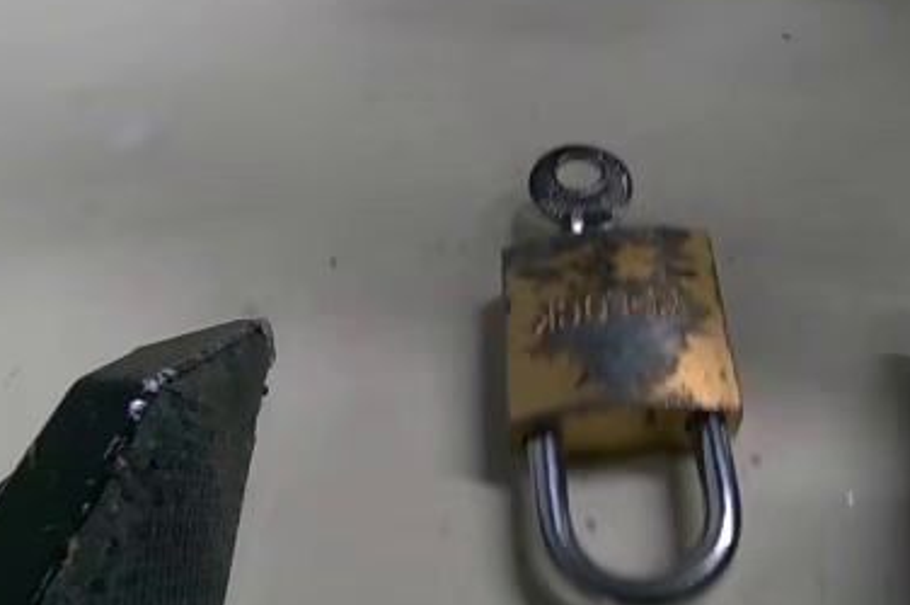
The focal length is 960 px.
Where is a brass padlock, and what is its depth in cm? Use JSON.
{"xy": [615, 313], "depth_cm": 9.3}
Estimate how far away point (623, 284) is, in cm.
9.5
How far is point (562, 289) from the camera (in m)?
0.096
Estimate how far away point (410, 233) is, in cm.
11.6
